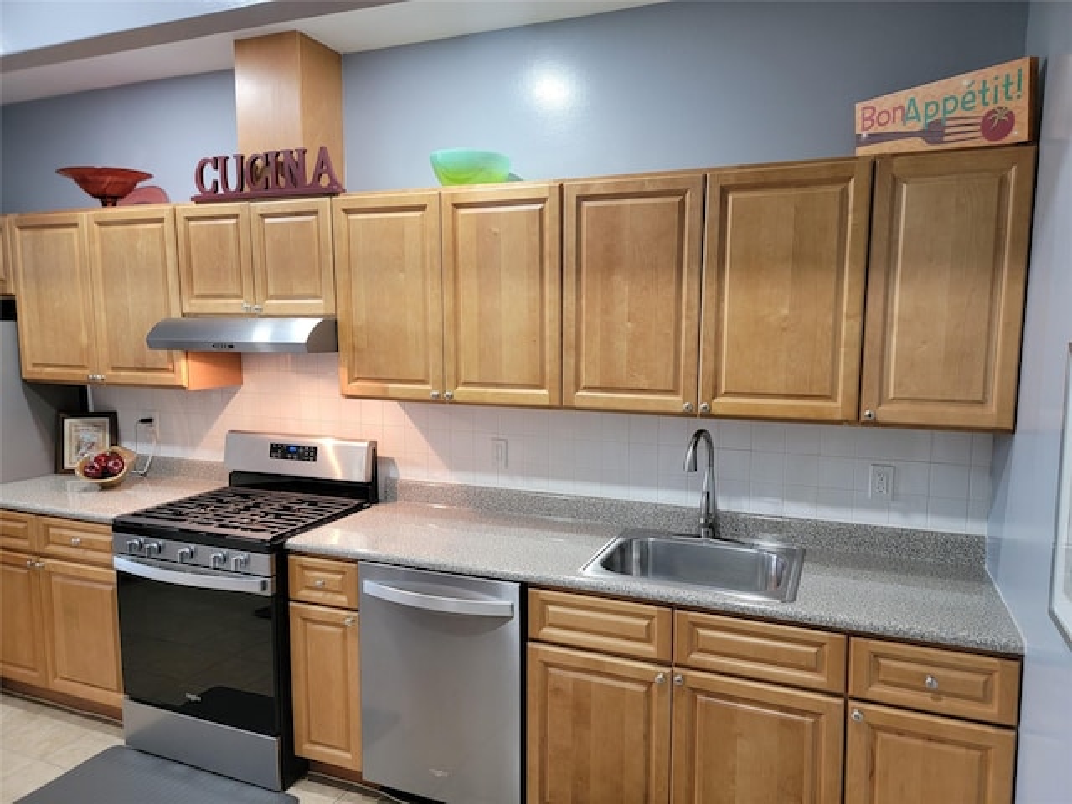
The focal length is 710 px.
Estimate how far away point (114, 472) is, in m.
3.160
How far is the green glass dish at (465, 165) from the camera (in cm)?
247.3
